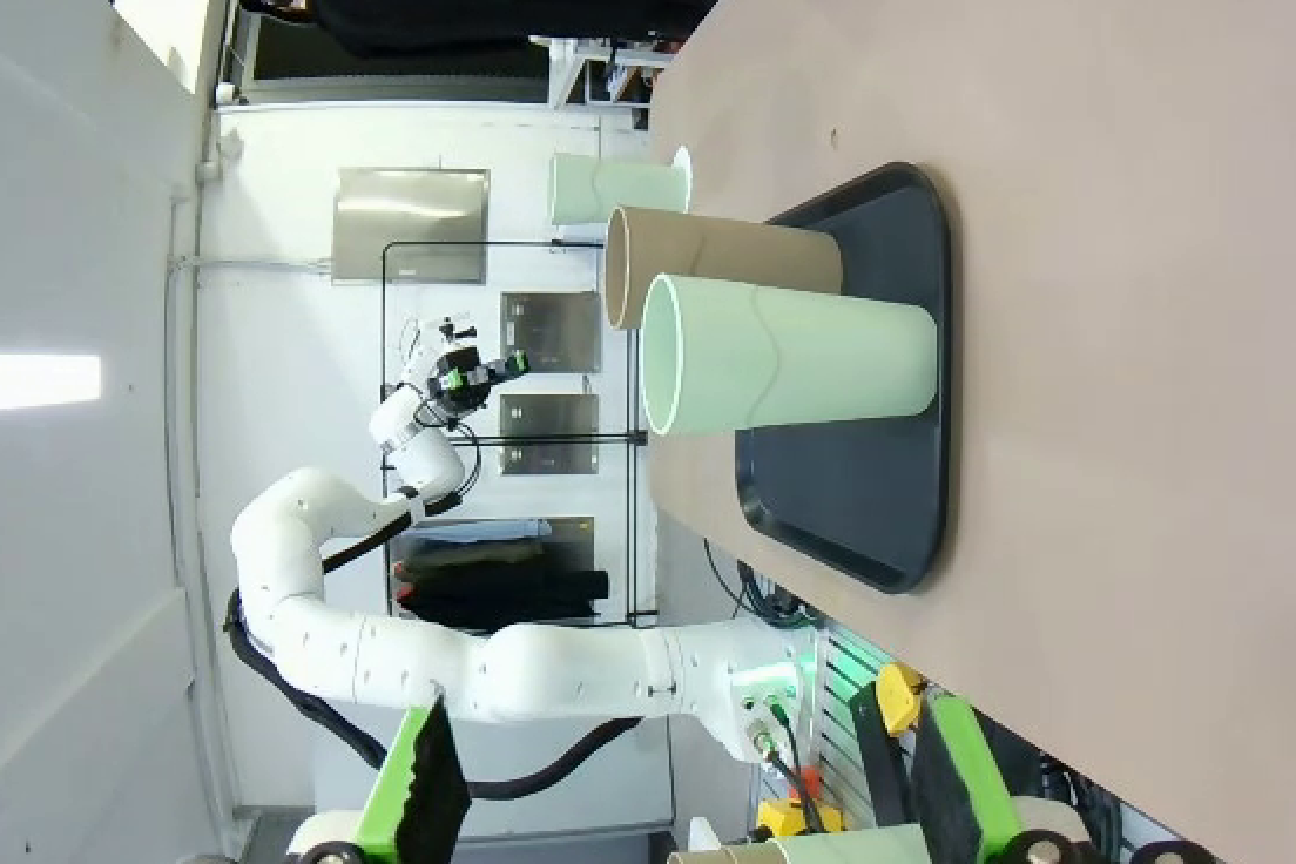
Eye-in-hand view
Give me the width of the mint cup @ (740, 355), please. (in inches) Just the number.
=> 2.8
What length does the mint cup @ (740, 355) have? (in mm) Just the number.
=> 169
